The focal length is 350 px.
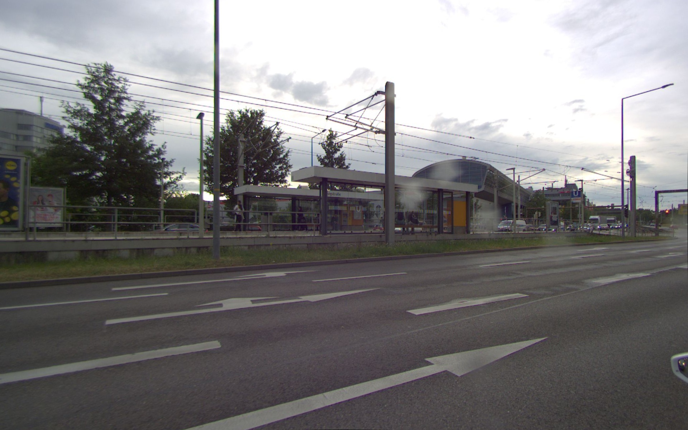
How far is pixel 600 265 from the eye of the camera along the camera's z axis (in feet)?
36.9

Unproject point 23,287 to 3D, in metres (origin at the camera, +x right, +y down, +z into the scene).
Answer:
(-6.41, 1.34, 7.00)

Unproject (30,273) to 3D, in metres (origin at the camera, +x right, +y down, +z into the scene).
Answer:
(-6.88, 1.16, 7.67)

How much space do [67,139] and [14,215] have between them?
24577 millimetres

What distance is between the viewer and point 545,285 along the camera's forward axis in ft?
26.1

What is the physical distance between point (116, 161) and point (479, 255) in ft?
93.7

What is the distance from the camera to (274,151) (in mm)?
34974

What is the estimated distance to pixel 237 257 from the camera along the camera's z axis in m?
10.4

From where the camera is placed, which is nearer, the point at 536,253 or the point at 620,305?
the point at 620,305

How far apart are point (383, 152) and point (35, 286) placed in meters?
12.4

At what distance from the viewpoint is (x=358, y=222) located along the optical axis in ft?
91.4

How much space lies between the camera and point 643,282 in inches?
332

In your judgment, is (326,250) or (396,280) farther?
(326,250)

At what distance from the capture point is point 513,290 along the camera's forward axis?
736cm

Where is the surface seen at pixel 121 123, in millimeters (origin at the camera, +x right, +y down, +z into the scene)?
(-19680, -7899, 30798)

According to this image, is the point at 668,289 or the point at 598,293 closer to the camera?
the point at 598,293

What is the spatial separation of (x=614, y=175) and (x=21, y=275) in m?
42.0

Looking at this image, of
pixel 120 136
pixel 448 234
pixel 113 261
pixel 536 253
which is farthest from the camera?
pixel 120 136

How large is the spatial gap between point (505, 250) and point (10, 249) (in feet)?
56.3

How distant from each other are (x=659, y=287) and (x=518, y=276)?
2.86 metres

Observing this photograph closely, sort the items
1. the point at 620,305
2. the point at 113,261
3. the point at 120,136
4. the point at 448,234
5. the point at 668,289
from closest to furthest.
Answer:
the point at 620,305 → the point at 668,289 → the point at 113,261 → the point at 448,234 → the point at 120,136

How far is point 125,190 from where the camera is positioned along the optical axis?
30.6 metres

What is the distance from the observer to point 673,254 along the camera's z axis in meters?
15.0
